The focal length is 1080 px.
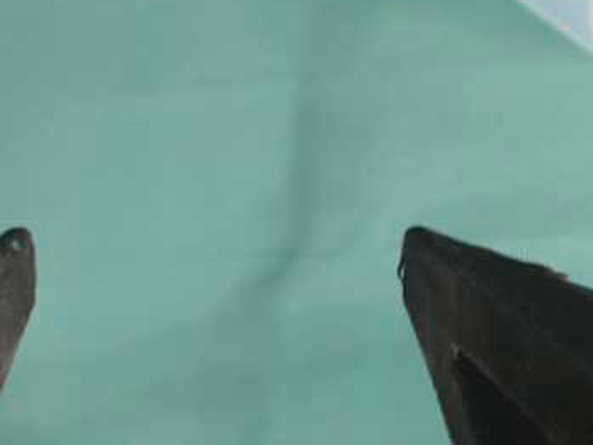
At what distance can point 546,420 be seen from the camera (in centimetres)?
11.3

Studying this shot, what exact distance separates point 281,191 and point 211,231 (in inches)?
1.33

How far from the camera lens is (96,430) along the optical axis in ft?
1.60

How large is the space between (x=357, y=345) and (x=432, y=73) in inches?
5.29

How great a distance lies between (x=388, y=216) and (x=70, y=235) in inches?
5.44

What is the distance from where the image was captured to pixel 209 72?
1.372 feet

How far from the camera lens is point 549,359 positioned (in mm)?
111

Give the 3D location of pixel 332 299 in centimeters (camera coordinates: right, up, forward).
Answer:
(1.6, -3.5, 48.9)

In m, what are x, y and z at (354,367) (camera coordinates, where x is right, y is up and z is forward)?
(0.027, -0.068, 0.512)

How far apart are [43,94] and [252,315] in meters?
0.14

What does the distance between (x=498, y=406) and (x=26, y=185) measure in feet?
1.02

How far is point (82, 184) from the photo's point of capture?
1.396ft

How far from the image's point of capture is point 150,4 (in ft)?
1.30

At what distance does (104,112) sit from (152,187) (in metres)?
0.04

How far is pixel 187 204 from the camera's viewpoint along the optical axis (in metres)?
0.44

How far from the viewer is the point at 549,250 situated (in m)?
0.51

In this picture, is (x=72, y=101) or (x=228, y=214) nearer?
(x=72, y=101)

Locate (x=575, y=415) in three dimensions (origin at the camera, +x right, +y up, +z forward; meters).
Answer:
(0.026, -0.018, 0.104)

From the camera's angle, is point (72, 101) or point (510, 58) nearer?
point (72, 101)

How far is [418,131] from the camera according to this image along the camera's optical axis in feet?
1.51
